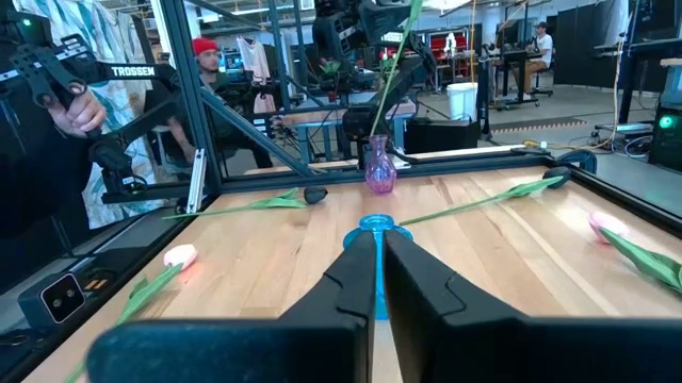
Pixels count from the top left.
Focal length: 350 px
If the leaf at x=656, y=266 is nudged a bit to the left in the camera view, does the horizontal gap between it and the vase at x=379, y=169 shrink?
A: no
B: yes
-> B
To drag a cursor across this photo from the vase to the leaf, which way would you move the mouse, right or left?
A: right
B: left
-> A
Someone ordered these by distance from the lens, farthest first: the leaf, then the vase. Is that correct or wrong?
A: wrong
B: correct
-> A
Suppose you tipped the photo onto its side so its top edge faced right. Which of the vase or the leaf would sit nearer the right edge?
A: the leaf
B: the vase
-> B
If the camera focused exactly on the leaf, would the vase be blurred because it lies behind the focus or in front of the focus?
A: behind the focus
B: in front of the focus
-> A
